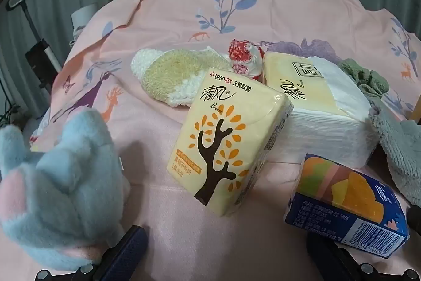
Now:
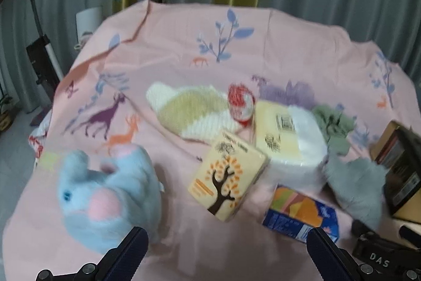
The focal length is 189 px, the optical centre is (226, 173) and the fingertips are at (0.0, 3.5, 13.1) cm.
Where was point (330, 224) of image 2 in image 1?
[394, 215]
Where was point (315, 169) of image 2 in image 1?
[360, 125]
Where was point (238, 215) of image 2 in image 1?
[245, 205]
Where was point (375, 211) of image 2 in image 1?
out of view
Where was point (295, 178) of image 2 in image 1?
[332, 140]
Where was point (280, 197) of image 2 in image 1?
[312, 172]
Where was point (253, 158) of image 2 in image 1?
[261, 101]
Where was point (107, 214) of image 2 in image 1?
[8, 209]
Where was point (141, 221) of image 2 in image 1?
[67, 218]
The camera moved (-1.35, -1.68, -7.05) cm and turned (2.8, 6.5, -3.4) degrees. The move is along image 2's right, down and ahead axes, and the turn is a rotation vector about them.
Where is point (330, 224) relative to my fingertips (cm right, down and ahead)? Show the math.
Same point in image 1: (394, 215)
Lens distortion: too large to triangulate
Estimated depth ≈ 14.8 cm
Right of the camera ≈ 9.3 cm
Down from the camera ≈ 4.7 cm
Offset = (right, down, depth) - fingertips = (9.3, 4.7, 14.8) - (0.0, 3.5, 13.1) = (9.3, 1.2, 1.7) cm
Would closing now pinch that exact spot? no
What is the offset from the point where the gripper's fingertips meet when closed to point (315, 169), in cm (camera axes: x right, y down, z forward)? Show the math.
Same point in image 1: (360, 125)
Lens distortion: too large to triangulate
Estimated depth ≈ 18.1 cm
Right of the camera ≈ 9.2 cm
Down from the camera ≈ -0.4 cm
Offset = (right, down, depth) - fingertips = (9.2, -0.4, 18.1) - (0.0, 3.5, 13.1) = (9.2, -3.9, 5.0) cm
Would closing now pinch that exact spot? no
